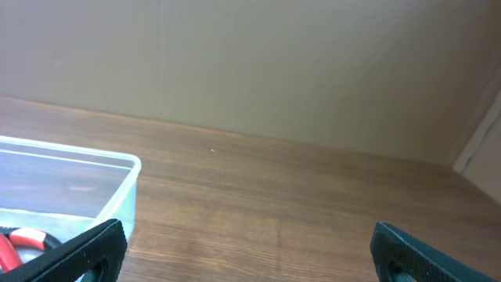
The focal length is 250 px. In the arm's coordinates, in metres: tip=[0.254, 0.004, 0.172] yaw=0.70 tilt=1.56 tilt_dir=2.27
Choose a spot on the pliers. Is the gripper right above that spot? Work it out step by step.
Pliers: at (23, 237)
Going straight down, the gripper lands: below the image
Offset right in the image ≈ -0.214 m
Offset up in the image ≈ 0.124 m
Image right, in the arm's axes = (cos(yaw), sin(yaw)) = (cos(0.70), sin(0.70)) = (0.765, 0.644)
Image up, in the arm's axes = (-sin(yaw), cos(yaw)) = (-0.644, 0.765)
Move = offset right × image right + offset up × image up = -0.214 × (0.765, 0.644) + 0.124 × (-0.644, 0.765) = (-0.244, -0.043) m
Goal = tip + move = (0.254, 0.004) + (-0.244, -0.043) = (0.010, -0.039) m
Distance to move = √((-0.244)² + (-0.043)²) = 0.248 m
Lined up (within 0.02 m)? 0.248 ≥ 0.02, so no
